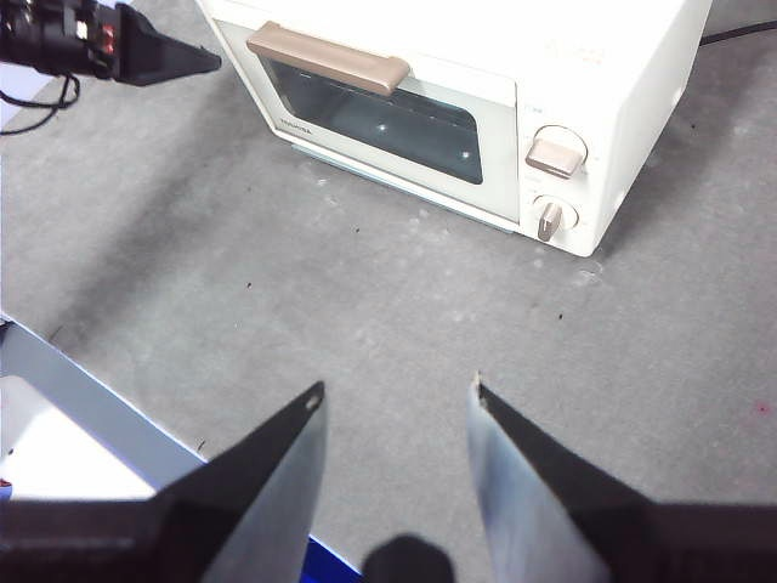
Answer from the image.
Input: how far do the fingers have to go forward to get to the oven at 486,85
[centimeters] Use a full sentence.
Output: Moving straight along its axis, the tool tip reaches the level of the oven at 486,85 after 26.2 cm.
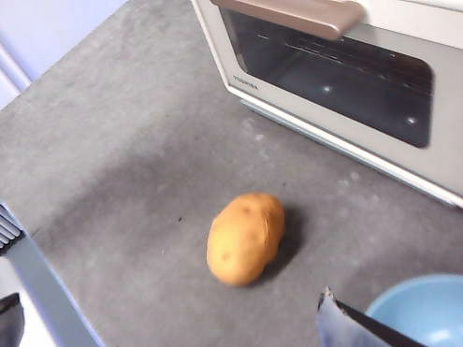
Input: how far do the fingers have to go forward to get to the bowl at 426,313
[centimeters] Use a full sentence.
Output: Moving straight along its axis, the tool tip reaches the level of the bowl at 426,313 after 15.5 cm.
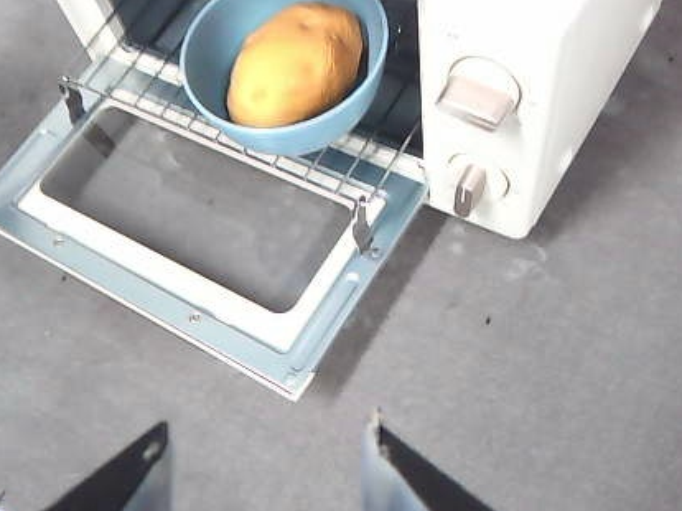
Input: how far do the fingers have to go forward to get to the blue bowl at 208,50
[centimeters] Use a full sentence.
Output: Moving straight along its axis, the tool tip reaches the level of the blue bowl at 208,50 after 35.6 cm.
